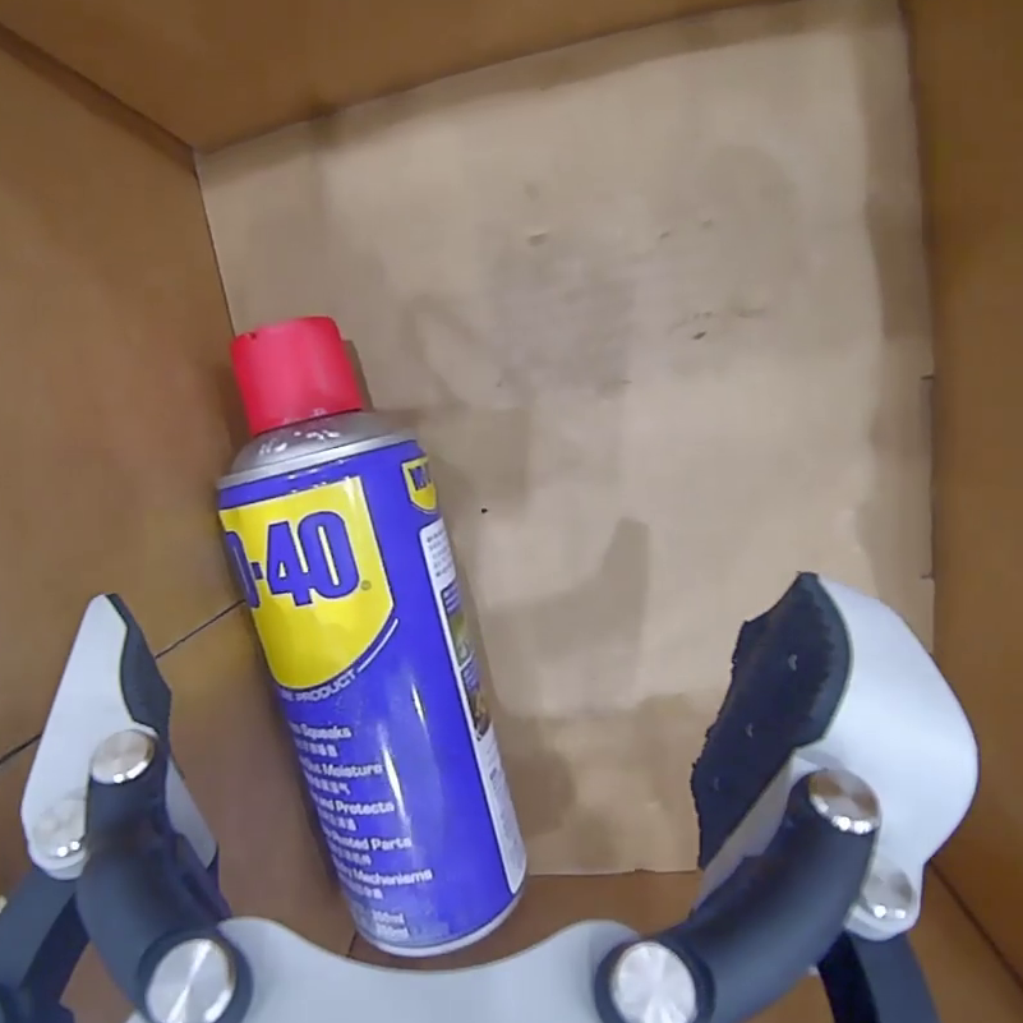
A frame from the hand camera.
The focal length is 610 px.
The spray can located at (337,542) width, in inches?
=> Approximately 2.2 in.
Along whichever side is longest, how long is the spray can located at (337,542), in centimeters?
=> Roughly 18.8 cm at its longest.
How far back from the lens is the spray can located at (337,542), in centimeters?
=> The camera is 15.5 cm from the spray can located at (337,542).
